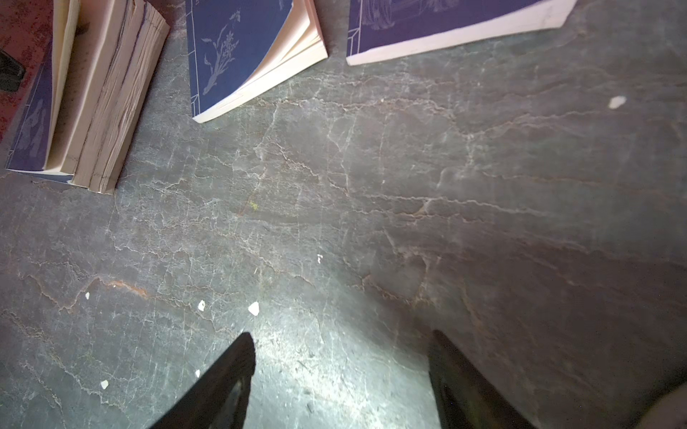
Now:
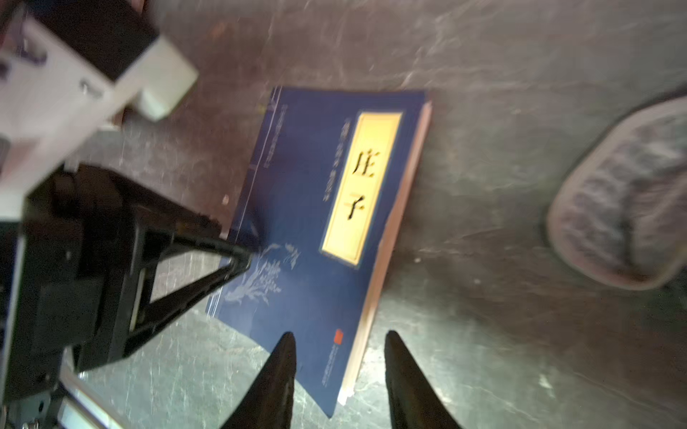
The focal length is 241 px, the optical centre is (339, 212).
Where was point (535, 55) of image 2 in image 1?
[603, 203]
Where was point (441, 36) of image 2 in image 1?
[473, 154]
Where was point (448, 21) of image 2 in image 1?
[483, 137]
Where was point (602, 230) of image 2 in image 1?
out of view
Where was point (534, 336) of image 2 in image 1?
out of view
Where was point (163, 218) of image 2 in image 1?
moved
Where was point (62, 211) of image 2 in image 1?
moved
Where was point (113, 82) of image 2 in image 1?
moved
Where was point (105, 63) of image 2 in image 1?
moved
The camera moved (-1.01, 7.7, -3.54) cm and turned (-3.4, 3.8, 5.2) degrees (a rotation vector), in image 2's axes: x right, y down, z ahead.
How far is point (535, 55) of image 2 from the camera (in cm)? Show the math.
Match in image 1: (603, 203)
Lens distortion: small, but non-square pixels can throw off triangulation
Depth by eye ≈ 16.5 cm
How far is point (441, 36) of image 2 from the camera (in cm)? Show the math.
Match in image 1: (473, 154)
Lens distortion: small, but non-square pixels can throw off triangulation
Depth by eye ≈ 18.3 cm
